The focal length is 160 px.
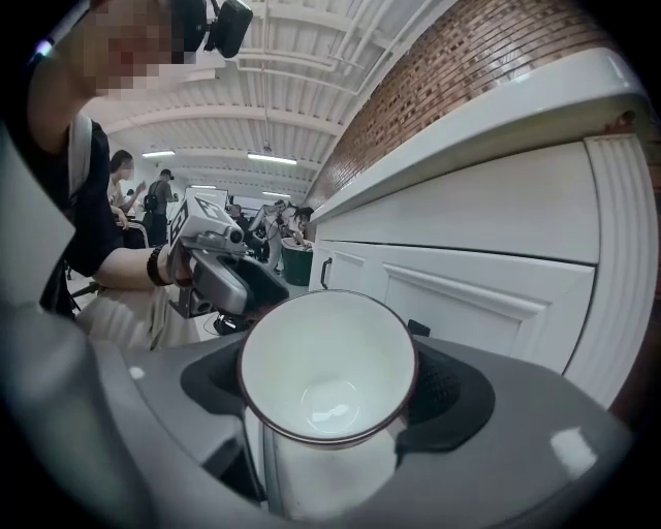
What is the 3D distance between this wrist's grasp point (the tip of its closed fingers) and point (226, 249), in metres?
0.170

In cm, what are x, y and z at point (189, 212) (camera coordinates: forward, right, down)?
(13.9, -16.4, -5.8)

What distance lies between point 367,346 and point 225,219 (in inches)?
9.38

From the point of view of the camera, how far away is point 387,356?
65mm

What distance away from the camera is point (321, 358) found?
7.4 cm

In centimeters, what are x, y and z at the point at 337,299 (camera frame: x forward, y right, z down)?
(8.0, 0.3, 1.9)

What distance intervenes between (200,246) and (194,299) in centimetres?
6.7

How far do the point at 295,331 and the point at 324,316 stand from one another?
0.054 feet

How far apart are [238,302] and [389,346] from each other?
112 millimetres

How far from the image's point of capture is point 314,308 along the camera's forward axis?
0.259 ft

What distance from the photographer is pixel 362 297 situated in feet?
0.254

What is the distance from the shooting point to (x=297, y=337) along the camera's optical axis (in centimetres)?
7.4

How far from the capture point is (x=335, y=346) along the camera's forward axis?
0.076 meters

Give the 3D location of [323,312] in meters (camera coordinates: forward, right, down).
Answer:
(0.079, -0.004, 0.026)

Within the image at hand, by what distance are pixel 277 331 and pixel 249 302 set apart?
0.063 meters

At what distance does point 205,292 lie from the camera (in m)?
0.121

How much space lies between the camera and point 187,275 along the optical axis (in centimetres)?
15.0

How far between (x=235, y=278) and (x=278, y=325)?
0.268 feet

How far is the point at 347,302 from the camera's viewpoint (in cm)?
7.9
